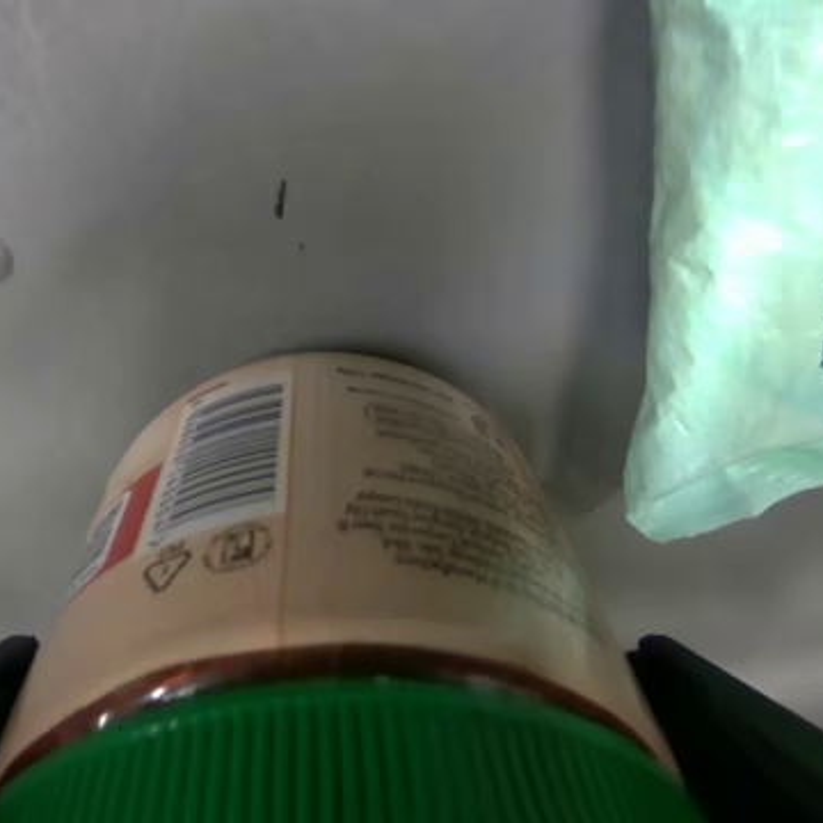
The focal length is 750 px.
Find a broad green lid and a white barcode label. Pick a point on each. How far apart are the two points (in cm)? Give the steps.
Broad green lid: at (314, 750), depth ≈ 5.3 cm
White barcode label: at (222, 481), depth ≈ 8.0 cm
Gap in the image plane ≈ 2.0 cm
Depth gap = 8.0 − 5.3 = 2.7 cm
Distance = √(gap in the image plane² + depth gap²) = √(2.0² + 2.7²) = 3.4 cm
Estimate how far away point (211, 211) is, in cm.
9.6
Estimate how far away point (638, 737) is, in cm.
6.6
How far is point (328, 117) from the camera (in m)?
0.091
